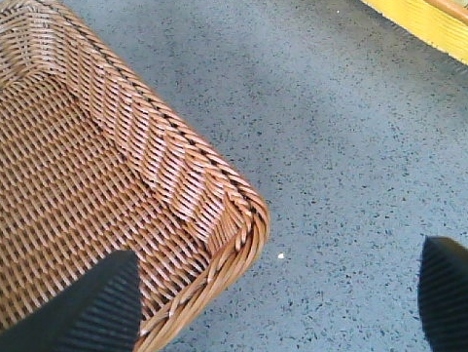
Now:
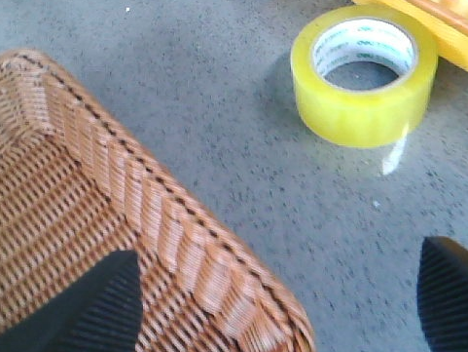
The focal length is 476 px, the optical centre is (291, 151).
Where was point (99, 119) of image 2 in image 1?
[100, 51]
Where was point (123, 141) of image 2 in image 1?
[119, 69]
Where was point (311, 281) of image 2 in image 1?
[277, 207]
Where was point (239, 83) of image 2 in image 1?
[230, 46]
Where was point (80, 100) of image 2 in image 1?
[84, 36]
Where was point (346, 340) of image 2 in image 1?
[304, 255]
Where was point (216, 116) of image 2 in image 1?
[206, 71]
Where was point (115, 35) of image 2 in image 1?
[121, 1]
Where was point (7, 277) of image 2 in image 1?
[0, 185]
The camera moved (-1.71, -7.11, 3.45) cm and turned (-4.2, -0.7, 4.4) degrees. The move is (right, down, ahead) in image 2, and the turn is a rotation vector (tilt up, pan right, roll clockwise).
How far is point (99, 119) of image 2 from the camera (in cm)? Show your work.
Same point in image 1: (100, 51)
Lens distortion: small
Corrected for the turn = (100, 51) rotated by (4.2, 0.7, -4.4) degrees = (95, 30)
Disparity in y = 30 − 119 = -89 px
Pixels from centre = 30 − 151 = -121 px
Depth = (focal length × move down − pixels from centre × move ahead) ÷ disparity = (476 × (-7.11) − (-121) × 3.45) ÷ (-89) = (-3384.36 − (-417.45)) ÷ (-89) = -2966.91 ÷ (-89) = 33.3 cm
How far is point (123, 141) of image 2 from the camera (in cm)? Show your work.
Same point in image 1: (119, 69)
Lens distortion: small
Corrected for the turn = (119, 69) rotated by (4.2, 0.7, -4.4) degrees = (116, 46)
Disparity in y = 46 − 141 = -95 px
Pixels from centre = 46 − 151 = -105 px
Depth = (focal length × move down − pixels from centre × move ahead) ÷ disparity = (476 × (-7.11) − (-105) × 3.45) ÷ (-95) = (-3384.36 − (-362.25)) ÷ (-95) = -3022.11 ÷ (-95) = 31.8 cm
